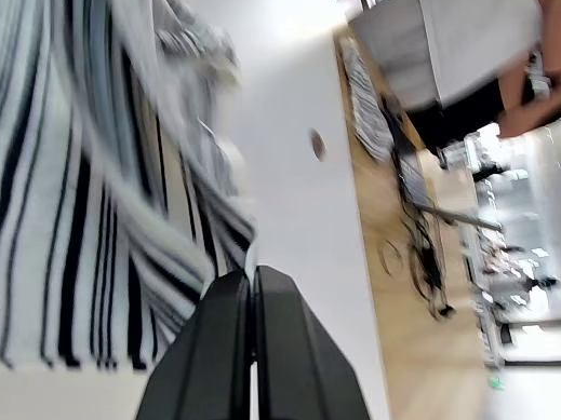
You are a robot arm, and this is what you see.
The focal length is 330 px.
What's the camera's distance to the point at (361,95) (inches)? Answer: 26.4 inches
What distance is there between the point at (361,95) and the point at (230,330) (inches)? Answer: 26.6 inches
From this vantage point, how far off is the point at (362,210) (inches)? Answer: 20.6 inches
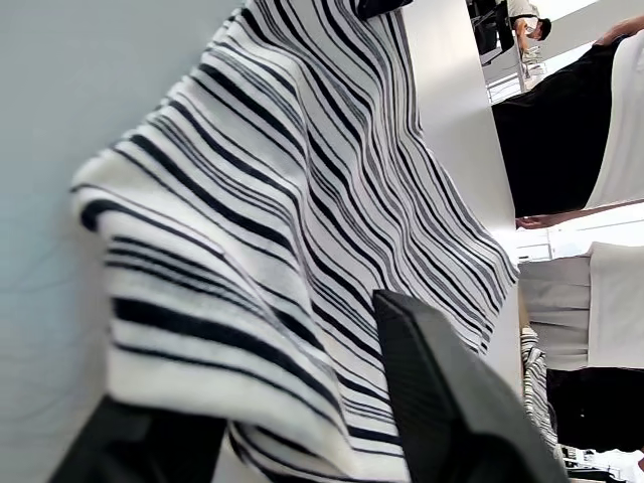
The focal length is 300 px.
What's the camera's distance to the point at (106,160) (inches)? Answer: 3.0 inches
What distance is there between the point at (293,99) and the point at (251,183) (inches)? Answer: 1.4 inches
From this vantage point, how far off is the point at (283,272) (inches)? Answer: 3.8 inches
